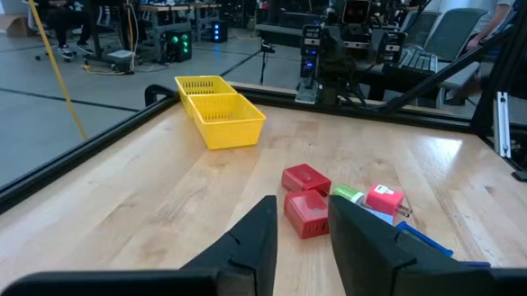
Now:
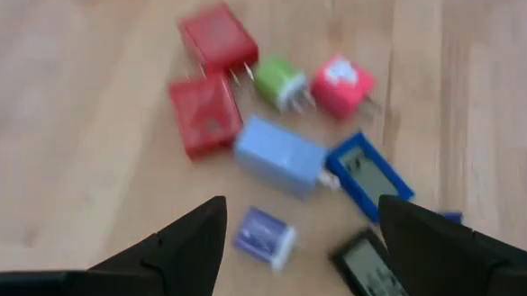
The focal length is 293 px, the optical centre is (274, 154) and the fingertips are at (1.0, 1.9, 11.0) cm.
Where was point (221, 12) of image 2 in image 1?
[305, 166]
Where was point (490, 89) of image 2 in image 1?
[472, 210]
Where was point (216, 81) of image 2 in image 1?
[313, 192]
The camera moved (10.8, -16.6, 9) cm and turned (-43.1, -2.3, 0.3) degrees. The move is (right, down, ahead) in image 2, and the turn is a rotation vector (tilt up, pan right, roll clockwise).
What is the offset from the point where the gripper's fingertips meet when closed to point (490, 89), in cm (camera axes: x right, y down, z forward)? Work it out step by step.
In image 1: (472, 210)
Lens distortion: small
With the camera's turn undone = (472, 210) rotated by (43.1, 2.3, -0.3) degrees = (525, -35)
Parallax in y = -35 - 89 = -124 px
Pixels from centre = -35 - 154 = -189 px
Depth = (focal length * move down - pixels from centre * move ahead) / parallax = (293 * (-16.6) - (-189) * 9) / (-124) = (-4863.8 - (-1701)) / (-124) = -3162.8 / (-124) = 25.5 cm
Right of the camera ≈ 19.1 cm
Down from the camera ≈ -5.7 cm
From the fingertips = (right, down, depth) - fingertips = (19.1, -5.7, 25.5) - (1.0, 1.9, 11.0) = (18.1, -7.6, 14.5) cm
Between the fingers? no
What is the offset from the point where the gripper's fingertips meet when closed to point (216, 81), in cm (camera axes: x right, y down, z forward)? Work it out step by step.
In image 1: (313, 192)
Lens distortion: small
With the camera's turn undone = (313, 192) rotated by (43.1, 2.3, -0.3) degrees = (335, -58)
Parallax in y = -58 - 81 = -139 px
Pixels from centre = -58 - 154 = -212 px
Depth = (focal length * move down - pixels from centre * move ahead) / parallax = (293 * (-16.6) - (-212) * 9) / (-139) = (-4863.8 - (-1908)) / (-139) = -2955.8 / (-139) = 21.3 cm
Right of the camera = (x - centre x) * depth / focal length = (216 - 274) * 21.3 / 293 = -4.2 cm
Down from the camera = (y - centre y) * depth / focal length = (81 - 154) * 21.3 / 293 = -5.3 cm
From the fingertips = (right, down, depth) - fingertips = (-4.2, -5.3, 21.3) - (1.0, 1.9, 11.0) = (-5.2, -7.2, 10.3) cm
Between the fingers? no
